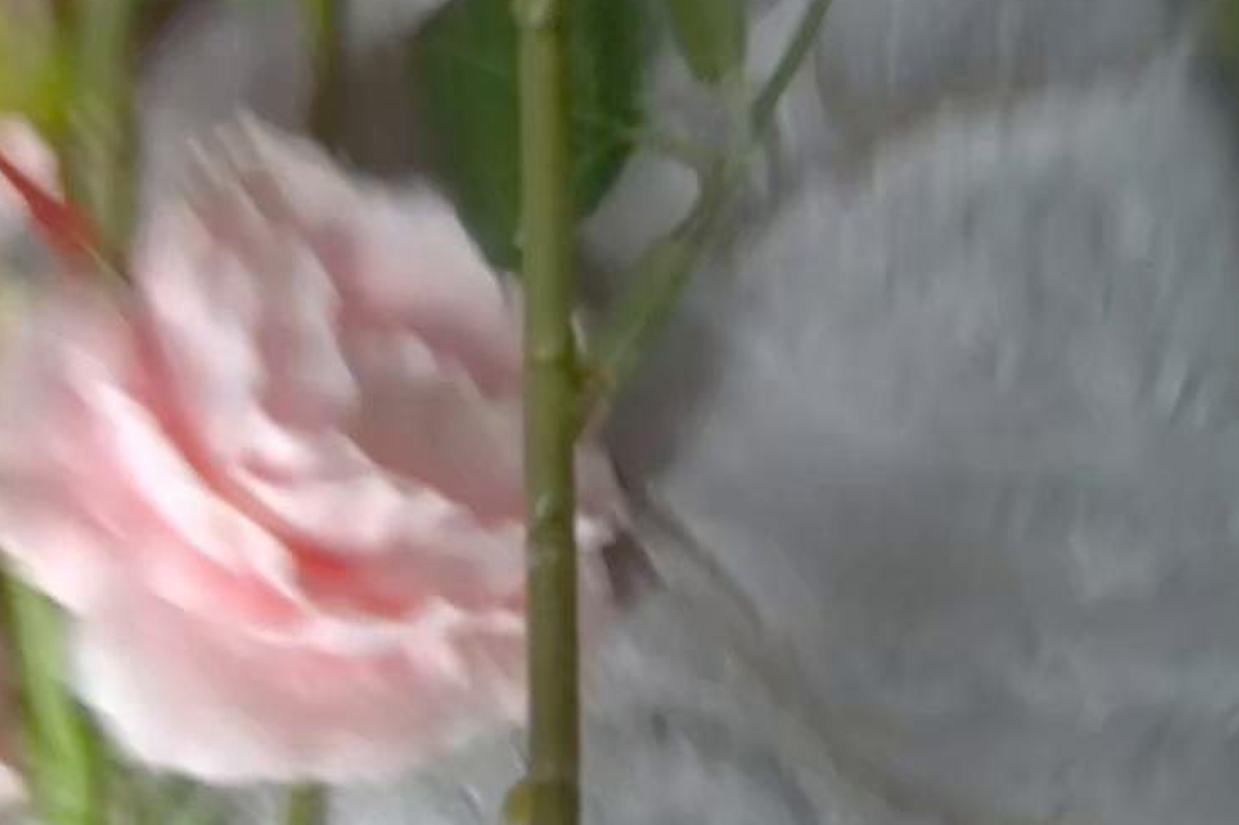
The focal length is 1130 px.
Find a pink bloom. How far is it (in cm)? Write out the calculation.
Location: (250, 431)
Endpoints: (244, 134), (244, 780)
Apparent size = 780 - 134 = 646 px
Physical size ≈ 6.6 cm
Depth = focal length * physical size / apparent size = 1130 * 6.6 / 646 = 11.5 cm
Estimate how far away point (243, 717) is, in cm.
11.8
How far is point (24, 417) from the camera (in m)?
0.116
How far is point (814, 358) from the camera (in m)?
0.151
